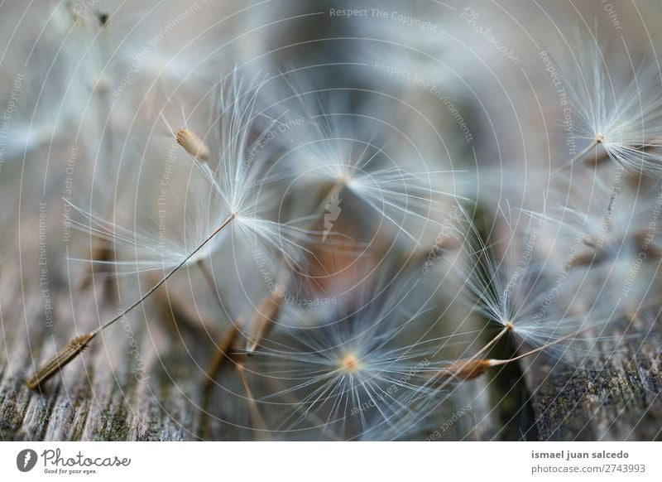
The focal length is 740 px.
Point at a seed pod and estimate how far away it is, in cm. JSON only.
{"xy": [60, 359], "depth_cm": 3.3}
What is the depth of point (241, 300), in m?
0.033
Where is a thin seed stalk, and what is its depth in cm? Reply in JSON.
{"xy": [87, 338], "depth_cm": 3.3}
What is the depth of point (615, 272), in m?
0.034
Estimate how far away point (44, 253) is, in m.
0.033
